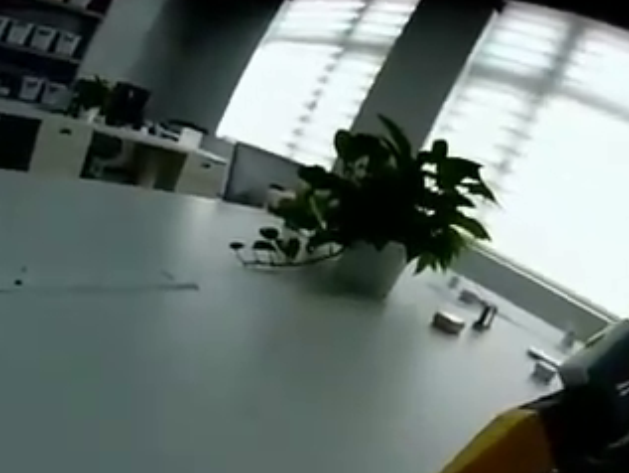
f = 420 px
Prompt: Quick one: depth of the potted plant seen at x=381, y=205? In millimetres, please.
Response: Around 822 millimetres.

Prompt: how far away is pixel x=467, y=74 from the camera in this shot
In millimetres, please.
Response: About 2614 millimetres from the camera.

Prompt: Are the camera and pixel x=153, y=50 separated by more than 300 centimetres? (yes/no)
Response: yes

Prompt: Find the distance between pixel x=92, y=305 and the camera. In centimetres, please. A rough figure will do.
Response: 40 centimetres, roughly.

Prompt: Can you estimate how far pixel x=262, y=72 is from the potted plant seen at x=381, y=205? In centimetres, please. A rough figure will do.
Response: It comes to 365 centimetres.

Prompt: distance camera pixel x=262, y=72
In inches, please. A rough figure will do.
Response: 158 inches or so.

